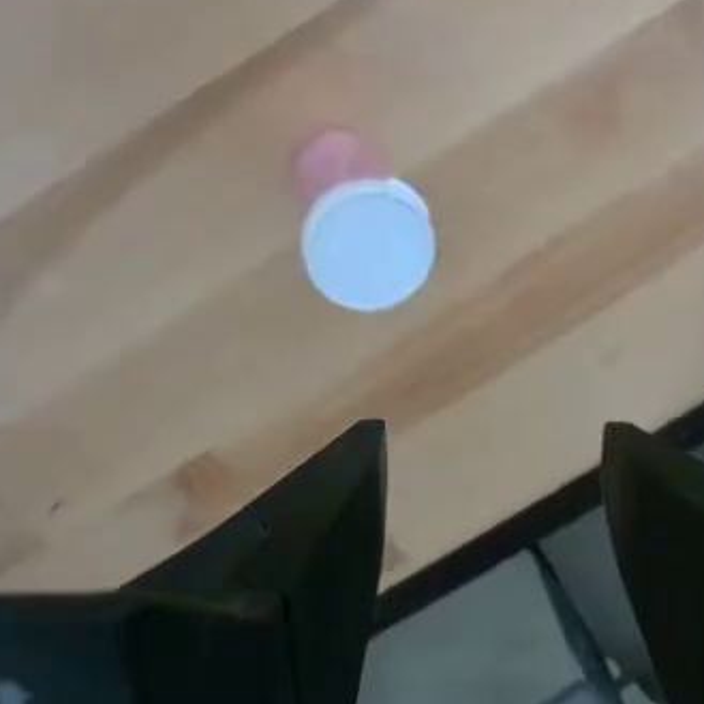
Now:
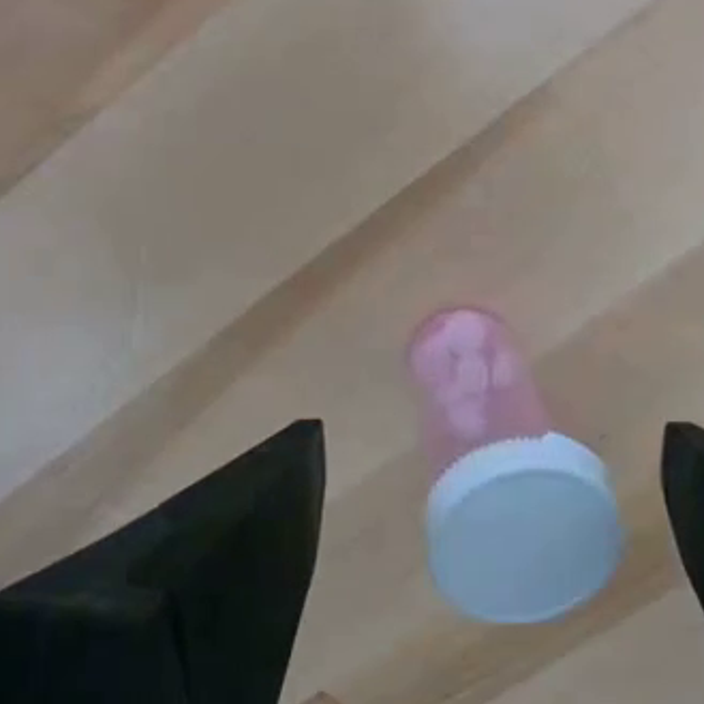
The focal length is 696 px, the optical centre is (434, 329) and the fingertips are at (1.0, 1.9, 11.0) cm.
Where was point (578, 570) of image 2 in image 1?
[409, 266]
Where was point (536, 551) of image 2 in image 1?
[379, 253]
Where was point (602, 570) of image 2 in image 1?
[423, 272]
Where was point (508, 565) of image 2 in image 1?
[360, 263]
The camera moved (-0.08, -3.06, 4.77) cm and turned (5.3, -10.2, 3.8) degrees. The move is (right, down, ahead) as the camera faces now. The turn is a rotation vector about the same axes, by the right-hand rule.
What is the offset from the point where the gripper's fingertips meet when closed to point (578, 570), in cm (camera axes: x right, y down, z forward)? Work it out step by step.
In image 1: (409, 266)
Lens distortion: small
Without the rotation = (409, 266) rotated by (-5.3, 10.2, -3.8) degrees = (531, 328)
Shift in y = 328 − 570 = -242 px
Pixels from centre = 328 − 329 = -1 px
Depth = (focal length × move down − pixels from centre × move ahead) / shift = (696 × (-3.06) − (-1) × 4.77) / (-242) = (-2129.76 − (-4.77)) / (-242) = -2124.99 / (-242) = 8.8 cm
Right of the camera = (x − centre x) × depth / focal length = (578 − 434) × 8.8 / 696 = 1.8 cm
Down from the camera = (y − centre y) × depth / focal length = (570 − 329) × 8.8 / 696 = 3.0 cm
Offset = (right, down, depth) − fingertips = (1.8, 3.0, 8.8) − (1.0, 1.9, 11.0) = (0.8, 1.1, -2.2) cm
Between the fingers? yes
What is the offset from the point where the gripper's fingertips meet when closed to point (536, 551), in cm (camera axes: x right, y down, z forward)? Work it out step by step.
In image 1: (379, 253)
Lens distortion: small
Without the rotation = (379, 253) rotated by (-5.3, 10.2, -3.8) degrees = (500, 317)
Shift in y = 317 − 551 = -234 px
Pixels from centre = 317 − 329 = -12 px
Depth = (focal length × move down − pixels from centre × move ahead) / shift = (696 × (-3.06) − (-12) × 4.77) / (-234) = (-2129.76 − (-57.24)) / (-234) = -2072.52 / (-234) = 8.9 cm
Right of the camera = (x − centre x) × depth / focal length = (536 − 434) × 8.9 / 696 = 1.3 cm
Down from the camera = (y − centre y) × depth / focal length = (551 − 329) × 8.9 / 696 = 2.8 cm
Offset = (right, down, depth) − fingertips = (1.3, 2.8, 8.9) − (1.0, 1.9, 11.0) = (0.3, 0.9, -2.1) cm
Between the fingers? yes
